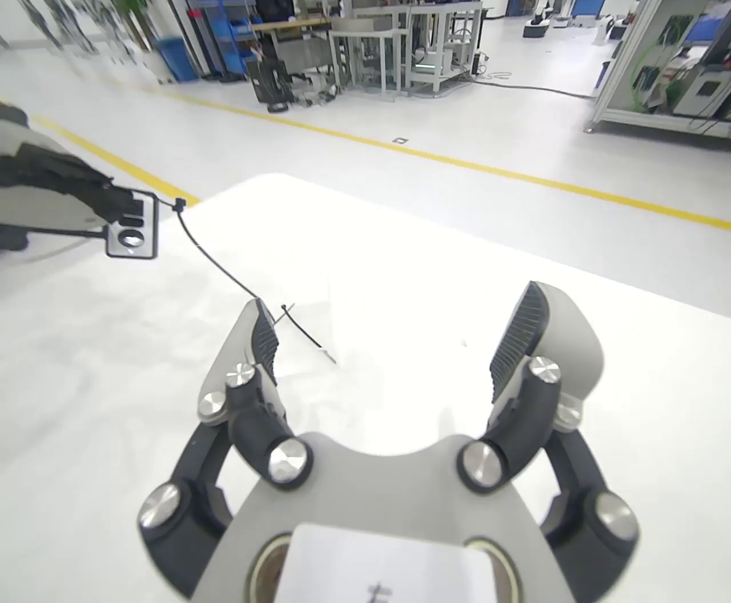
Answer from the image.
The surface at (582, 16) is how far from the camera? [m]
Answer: 4.72m
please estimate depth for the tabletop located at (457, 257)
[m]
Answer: 0.36m
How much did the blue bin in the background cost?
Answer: I can't tell that from the photo.
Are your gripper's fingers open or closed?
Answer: They are open, with a wide gap between them.
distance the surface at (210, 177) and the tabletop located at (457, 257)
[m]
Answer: 2.38m
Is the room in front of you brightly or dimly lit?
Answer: The room is brightly lit, and the white surface looks almost washed out.
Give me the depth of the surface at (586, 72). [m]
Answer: 3.52m
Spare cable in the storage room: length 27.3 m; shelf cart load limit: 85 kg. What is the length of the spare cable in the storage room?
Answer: 27.3 m
